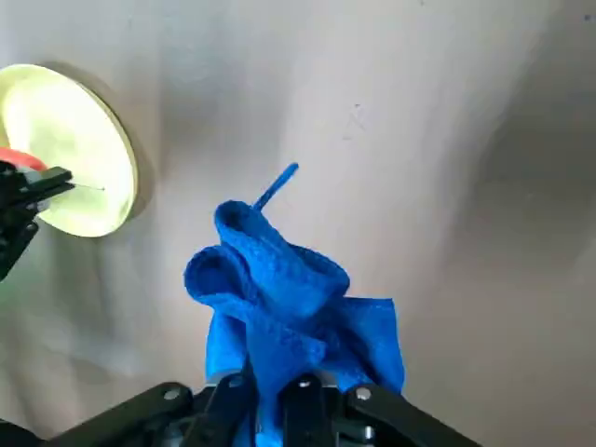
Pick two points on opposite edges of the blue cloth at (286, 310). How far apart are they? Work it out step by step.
Actual size ≈ 6.3 cm
Endpoints: (206, 356), (348, 276)
Size in pixels = √((348 − 206)² + (356 − 276)²) = 163 px
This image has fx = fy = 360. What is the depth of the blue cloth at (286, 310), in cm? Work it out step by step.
Depth = focal length × actual size ÷ size in pixels = 360 × 6.3 ÷ 163 = 13.9 cm
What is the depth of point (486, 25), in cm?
24.6
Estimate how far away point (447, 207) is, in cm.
30.9
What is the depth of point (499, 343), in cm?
35.6
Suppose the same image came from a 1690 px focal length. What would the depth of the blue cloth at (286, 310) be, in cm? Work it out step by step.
Depth = focal length × actual size ÷ size in pixels = 1690 × 6.3 ÷ 163 = 65.3 cm
